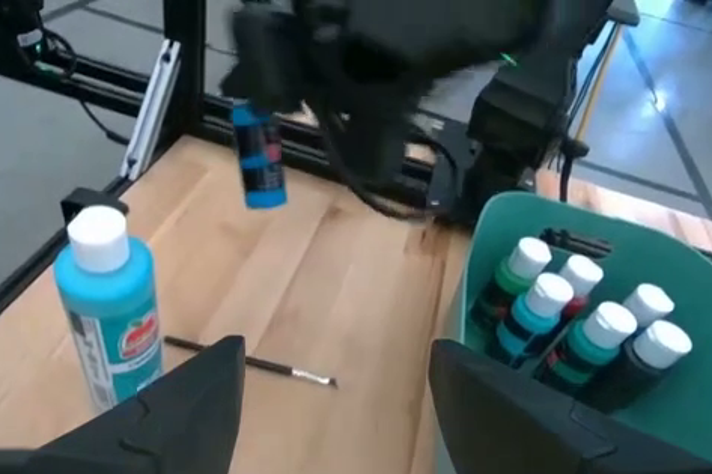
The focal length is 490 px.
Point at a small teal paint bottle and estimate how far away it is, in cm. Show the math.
Location: (532, 321)
Opposite edges: (513, 304), (544, 333)
Apparent span = √((544 - 513)² + (333 - 304)²) = 42 px
Actual span ≈ 3.0 cm
Distance from the camera = focal length × actual span / apparent span = 490 × 3.0 / 42 = 35.0 cm
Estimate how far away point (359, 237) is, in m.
0.509
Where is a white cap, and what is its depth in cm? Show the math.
Location: (100, 226)
Opposite edges: (94, 206), (102, 273)
Apparent span = √((102 - 94)² + (273 - 206)²) = 67 px
Actual span ≈ 3.3 cm
Distance from the camera = focal length × actual span / apparent span = 490 × 3.3 / 67 = 24.1 cm
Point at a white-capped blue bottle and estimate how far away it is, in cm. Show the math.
Location: (103, 264)
Opposite edges: (69, 317), (154, 291)
Apparent span = √((154 - 69)² + (317 - 291)²) = 89 px
Actual span ≈ 4.5 cm
Distance from the camera = focal length × actual span / apparent span = 490 × 4.5 / 89 = 24.8 cm
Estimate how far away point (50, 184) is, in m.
1.698
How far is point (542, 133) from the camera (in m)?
0.445
